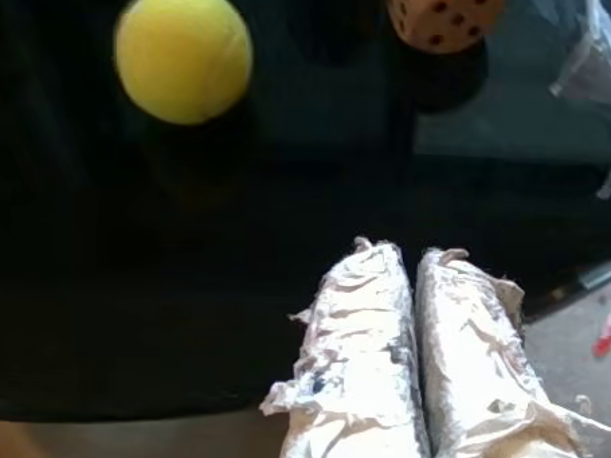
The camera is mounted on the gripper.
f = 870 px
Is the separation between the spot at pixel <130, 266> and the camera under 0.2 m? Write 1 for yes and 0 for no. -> 0
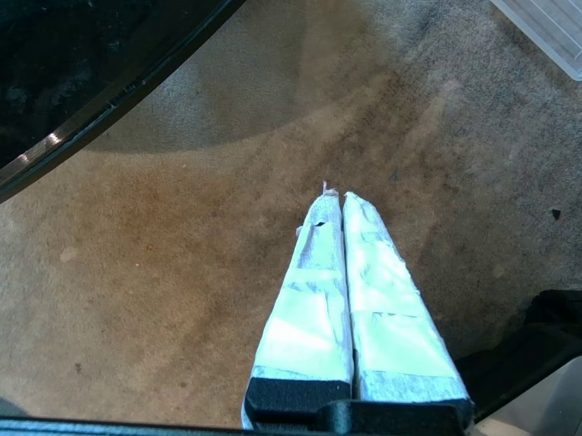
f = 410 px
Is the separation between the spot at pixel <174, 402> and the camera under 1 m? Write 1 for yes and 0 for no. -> 1
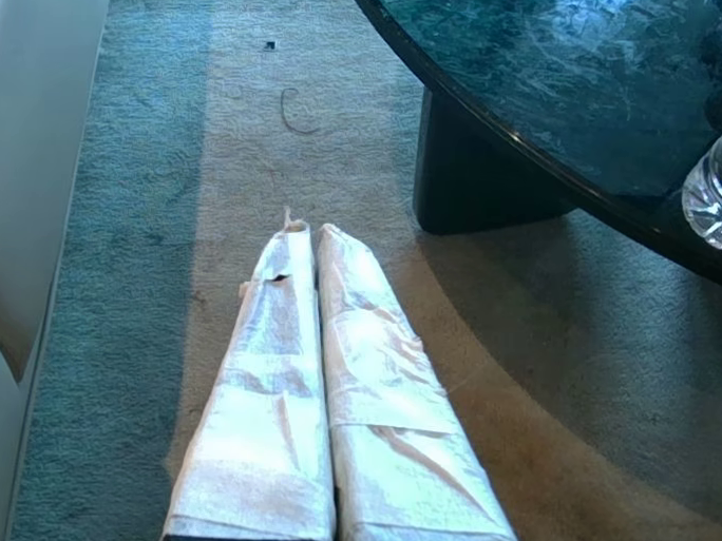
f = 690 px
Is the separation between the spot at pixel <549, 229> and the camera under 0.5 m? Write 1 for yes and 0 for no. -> 0
